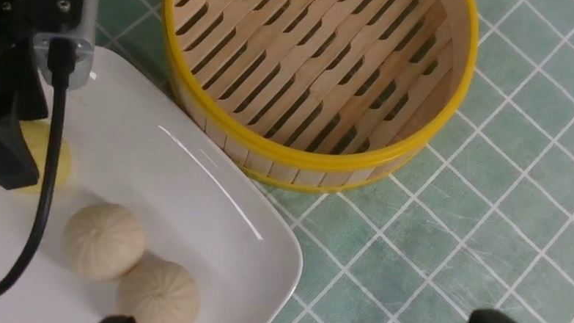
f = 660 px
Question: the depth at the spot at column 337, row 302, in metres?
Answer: 0.469

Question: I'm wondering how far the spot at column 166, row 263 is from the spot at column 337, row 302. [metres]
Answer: 0.126

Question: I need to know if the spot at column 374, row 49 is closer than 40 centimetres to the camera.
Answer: no

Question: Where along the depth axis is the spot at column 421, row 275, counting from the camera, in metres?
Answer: 0.485

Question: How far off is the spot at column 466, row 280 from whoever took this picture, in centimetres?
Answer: 48.9

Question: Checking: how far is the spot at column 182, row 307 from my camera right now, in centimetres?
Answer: 41.3

